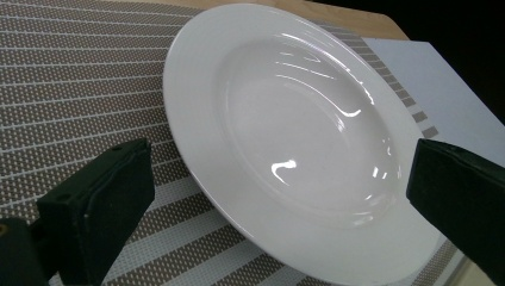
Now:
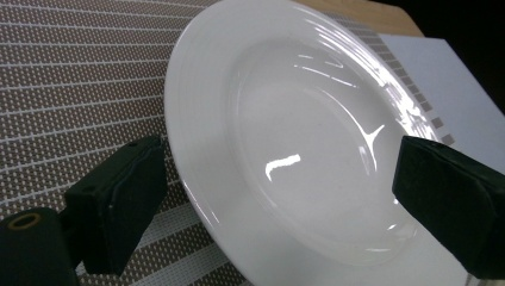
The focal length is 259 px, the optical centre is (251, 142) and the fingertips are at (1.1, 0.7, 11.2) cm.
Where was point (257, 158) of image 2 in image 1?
[253, 152]
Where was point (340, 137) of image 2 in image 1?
[322, 124]
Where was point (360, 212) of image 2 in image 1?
[344, 185]
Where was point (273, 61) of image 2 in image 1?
[256, 59]
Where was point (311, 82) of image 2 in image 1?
[293, 77]
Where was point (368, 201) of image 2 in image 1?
[351, 176]
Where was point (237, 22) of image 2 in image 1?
[223, 26]
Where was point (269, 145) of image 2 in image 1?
[263, 140]
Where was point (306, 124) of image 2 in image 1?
[291, 114]
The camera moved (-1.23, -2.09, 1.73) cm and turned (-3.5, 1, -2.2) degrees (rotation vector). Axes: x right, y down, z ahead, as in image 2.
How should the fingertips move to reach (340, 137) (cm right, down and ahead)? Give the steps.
Same point in image 1: (322, 124)
Lens distortion: small
Corrected for the turn = (322, 124) rotated by (3.5, -1, 2.2) degrees = (319, 111)
Parallax in y = 111 - 137 = -26 px
Pixels from centre = 111 - 142 = -31 px
Depth = (focal length * move down - pixels from centre * move ahead) / parallax = (259 * (-2.09) - (-31) * 1.73) / (-26) = (-541.31 - (-53.63)) / (-26) = -487.68 / (-26) = 18.8 cm
Right of the camera = (x - centre x) * depth / focal length = (340 - 251) * 18.8 / 259 = 6.5 cm
Down from the camera = (y - centre y) * depth / focal length = (137 - 142) * 18.8 / 259 = -0.4 cm
Offset = (right, down, depth) - fingertips = (6.5, -0.4, 18.8) - (1.1, 0.7, 11.2) = (5.4, -1.1, 7.6) cm
Between the fingers? no
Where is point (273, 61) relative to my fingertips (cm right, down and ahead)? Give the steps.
Same point in image 1: (256, 59)
Lens distortion: small
Corrected for the turn = (256, 59) rotated by (3.5, -1, 2.2) degrees = (255, 41)
Parallax in y = 41 - 61 = -20 px
Pixels from centre = 41 - 142 = -101 px
Depth = (focal length * move down - pixels from centre * move ahead) / parallax = (259 * (-2.09) - (-101) * 1.73) / (-20) = (-541.31 - (-174.73)) / (-20) = -366.58 / (-20) = 18.3 cm
Right of the camera = (x - centre x) * depth / focal length = (273 - 251) * 18.3 / 259 = 1.6 cm
Down from the camera = (y - centre y) * depth / focal length = (61 - 142) * 18.3 / 259 = -5.7 cm
Offset = (right, down, depth) - fingertips = (1.6, -5.7, 18.3) - (1.1, 0.7, 11.2) = (0.5, -6.4, 7.1) cm
Between the fingers? no
